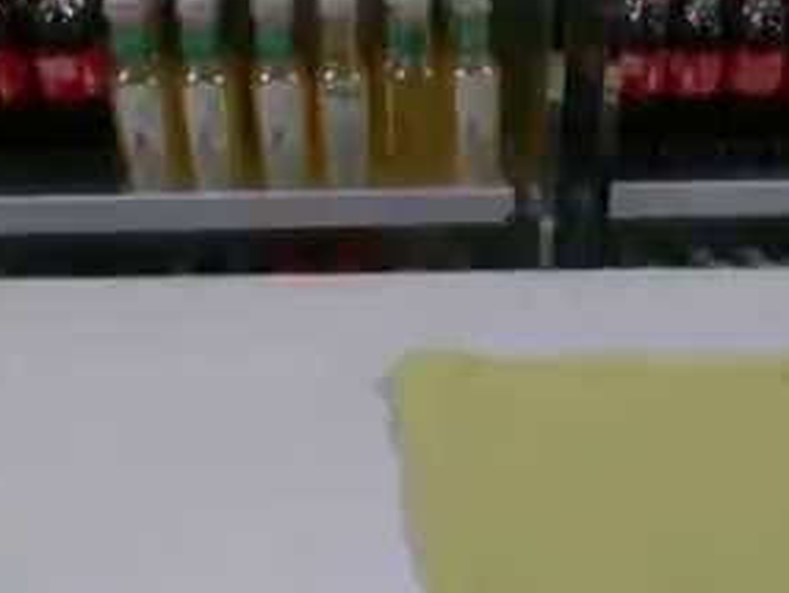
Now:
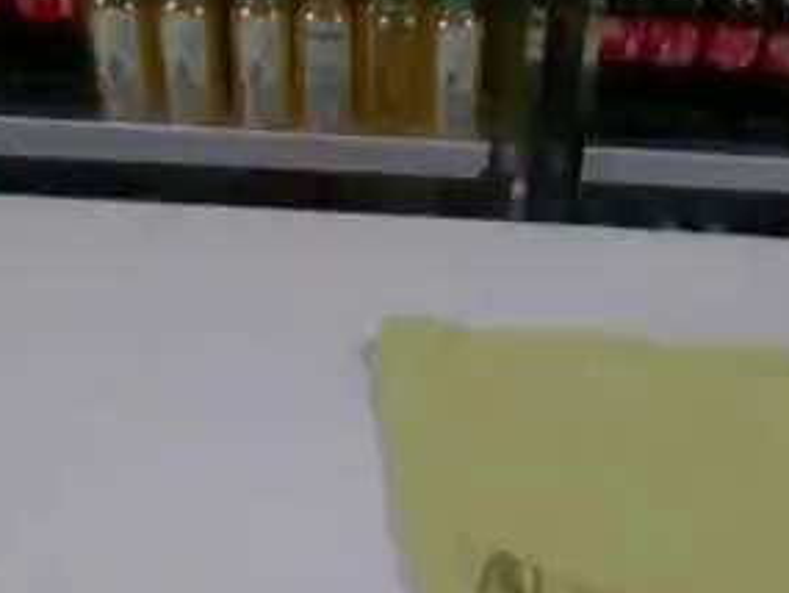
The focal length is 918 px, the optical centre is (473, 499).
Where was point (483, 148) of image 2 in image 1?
[507, 192]
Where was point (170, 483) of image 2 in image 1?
[190, 575]
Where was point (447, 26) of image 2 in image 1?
[464, 75]
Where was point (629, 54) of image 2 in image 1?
[652, 87]
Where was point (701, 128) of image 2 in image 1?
[728, 156]
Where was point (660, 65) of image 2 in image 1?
[684, 96]
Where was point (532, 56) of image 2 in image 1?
[552, 98]
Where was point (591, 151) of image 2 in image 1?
[617, 187]
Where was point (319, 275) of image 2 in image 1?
[344, 338]
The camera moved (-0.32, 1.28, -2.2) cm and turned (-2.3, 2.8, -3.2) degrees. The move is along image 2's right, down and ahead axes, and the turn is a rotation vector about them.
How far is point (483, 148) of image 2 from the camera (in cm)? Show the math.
Match in image 1: (507, 192)
Lens distortion: small
Corrected for the turn = (507, 192) rotated by (2.3, -2.8, 3.2) degrees = (481, 152)
Disparity in y = 152 - 148 = 4 px, too small to triangulate
Depth ≈ 103.4 cm
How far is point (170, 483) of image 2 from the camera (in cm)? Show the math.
Match in image 1: (190, 575)
Lens distortion: small
Corrected for the turn = (190, 575) rotated by (2.3, -2.8, 3.2) degrees = (138, 522)
Disparity in y = 522 - 483 = 39 px
Pixels from centre = 522 - 499 = 23 px
Depth = (focal length · move down - pixels from centre · move ahead) / disparity = (918 · 1.28 - 23 · (-2.2)) / 39 = (1175.04 - (-50.6)) / 39 = 1225.64 / 39 = 31.4 cm
